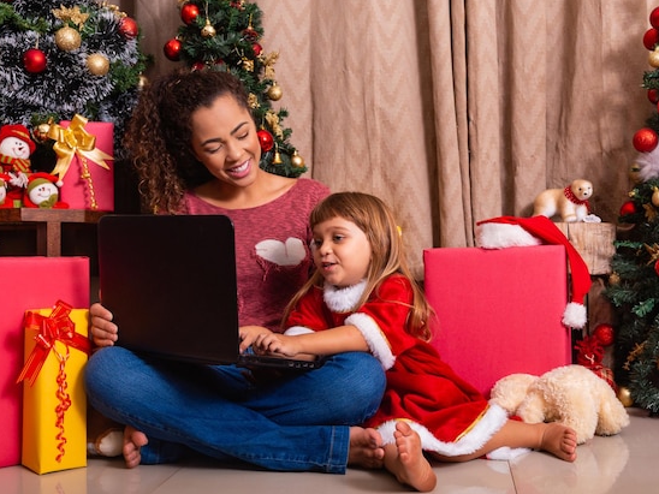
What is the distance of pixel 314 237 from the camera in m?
1.67

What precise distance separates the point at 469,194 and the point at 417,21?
0.53 m

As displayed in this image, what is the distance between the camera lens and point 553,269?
1812mm

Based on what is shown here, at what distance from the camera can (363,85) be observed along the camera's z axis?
2.23m

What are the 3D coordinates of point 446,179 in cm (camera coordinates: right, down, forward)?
(32, -18, 214)

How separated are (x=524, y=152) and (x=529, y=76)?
0.67 feet

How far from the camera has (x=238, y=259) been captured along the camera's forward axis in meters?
1.84

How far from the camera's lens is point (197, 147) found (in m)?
1.84

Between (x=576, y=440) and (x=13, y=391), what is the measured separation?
3.69 feet

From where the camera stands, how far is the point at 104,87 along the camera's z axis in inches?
80.6

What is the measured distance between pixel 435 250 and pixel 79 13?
42.6 inches

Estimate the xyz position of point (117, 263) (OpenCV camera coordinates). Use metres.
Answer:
(-0.41, 0.03, 1.53)

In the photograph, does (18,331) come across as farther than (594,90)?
No

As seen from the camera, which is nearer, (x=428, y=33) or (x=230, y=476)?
(x=230, y=476)

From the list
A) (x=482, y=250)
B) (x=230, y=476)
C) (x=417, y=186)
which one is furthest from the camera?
(x=417, y=186)

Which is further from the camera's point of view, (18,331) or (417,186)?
(417,186)

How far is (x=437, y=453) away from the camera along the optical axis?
1.50 m

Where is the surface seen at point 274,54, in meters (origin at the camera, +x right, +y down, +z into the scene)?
(-0.14, -0.51, 2.09)

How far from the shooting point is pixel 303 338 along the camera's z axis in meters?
1.51

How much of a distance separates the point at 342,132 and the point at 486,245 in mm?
615

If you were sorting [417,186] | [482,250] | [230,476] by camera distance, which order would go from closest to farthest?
[230,476]
[482,250]
[417,186]

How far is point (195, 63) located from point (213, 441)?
41.5 inches

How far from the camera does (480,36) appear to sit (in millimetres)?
2123
